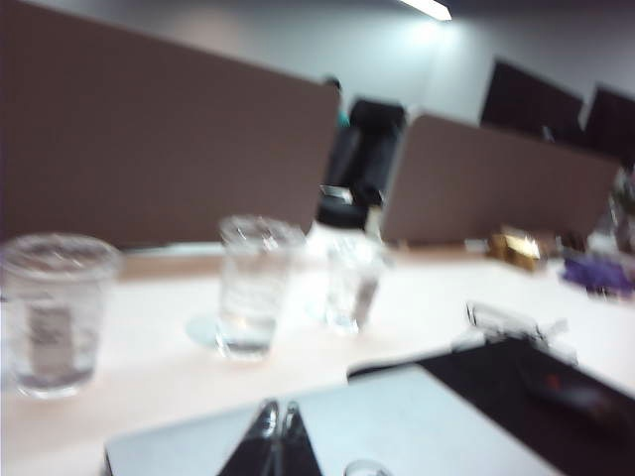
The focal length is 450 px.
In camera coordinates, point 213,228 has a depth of 78.9 centimetres.
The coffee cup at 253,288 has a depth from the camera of 48.6 centimetres.
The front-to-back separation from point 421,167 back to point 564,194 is 35.6 centimetres.
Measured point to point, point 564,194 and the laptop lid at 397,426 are 123.3 centimetres apart.
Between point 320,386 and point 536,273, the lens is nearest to point 320,386.
